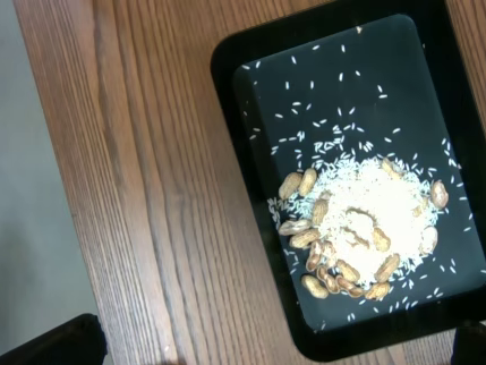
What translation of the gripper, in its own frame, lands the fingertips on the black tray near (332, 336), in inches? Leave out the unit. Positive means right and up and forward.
[+2, -7, +7]

